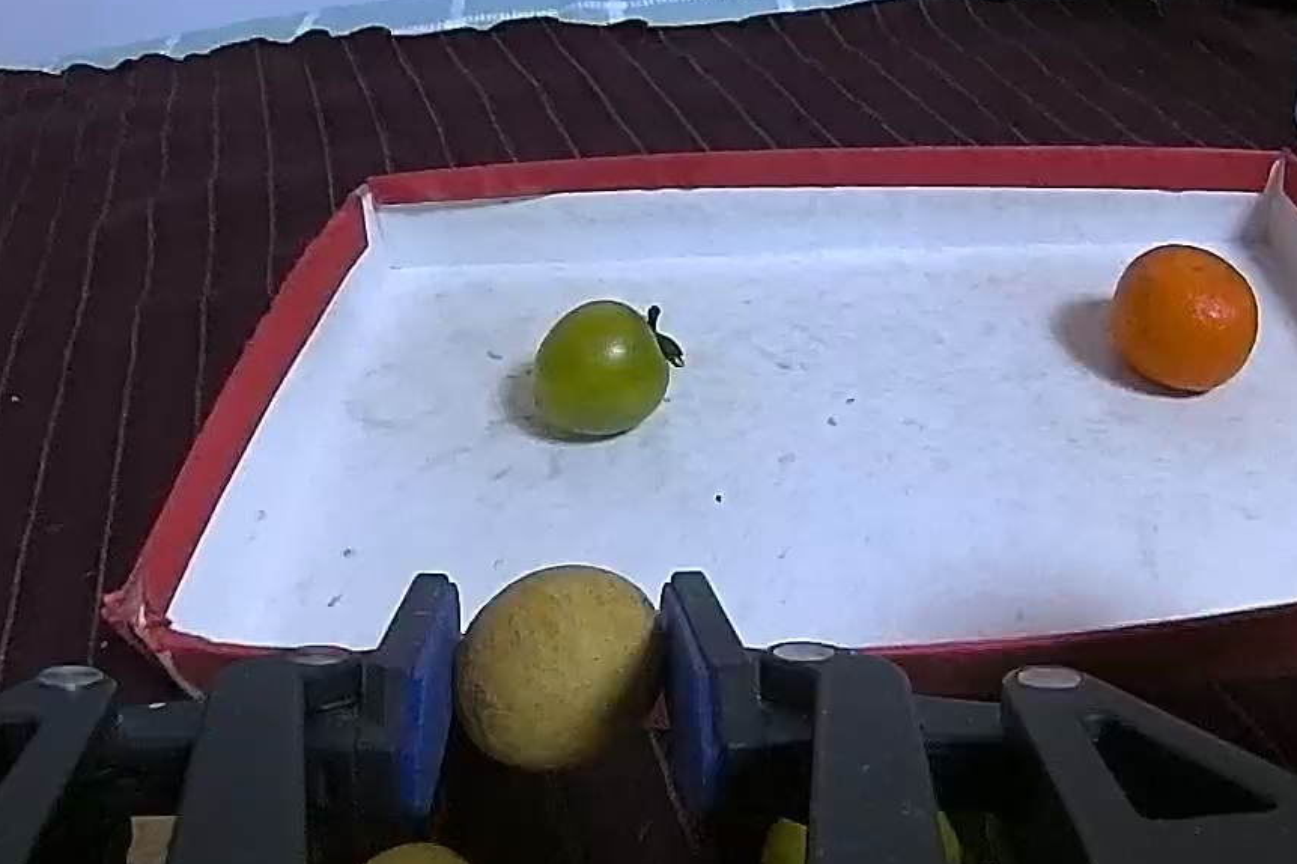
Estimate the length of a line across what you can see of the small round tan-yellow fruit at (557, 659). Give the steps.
Physical span ≈ 2.6 cm
Endpoints: (554, 772), (561, 567)
Span in pixels = sqrt((561 - 554)^2 + (772 - 567)^2) = 205 px
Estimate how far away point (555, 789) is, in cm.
20.7
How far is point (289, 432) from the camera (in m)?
0.29
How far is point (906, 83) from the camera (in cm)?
46.5
